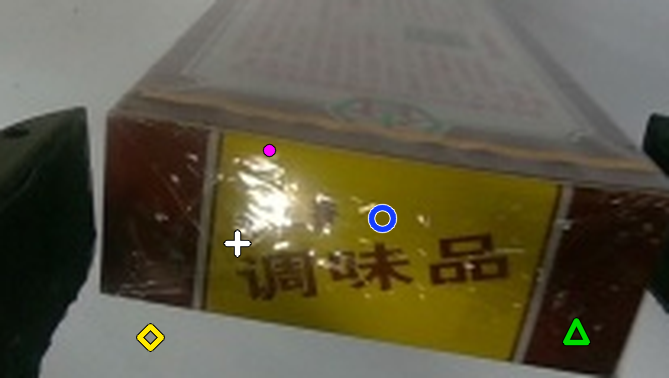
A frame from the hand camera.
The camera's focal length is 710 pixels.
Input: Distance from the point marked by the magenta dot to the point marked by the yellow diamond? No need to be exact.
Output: The distance is about 18 centimetres.
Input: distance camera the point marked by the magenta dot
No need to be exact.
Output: The depth is 7 centimetres.
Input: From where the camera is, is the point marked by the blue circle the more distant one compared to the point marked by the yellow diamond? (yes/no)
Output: No
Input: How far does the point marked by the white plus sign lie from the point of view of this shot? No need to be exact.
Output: I'd say 8 centimetres.
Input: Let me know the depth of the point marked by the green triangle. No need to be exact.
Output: That's 8 centimetres.
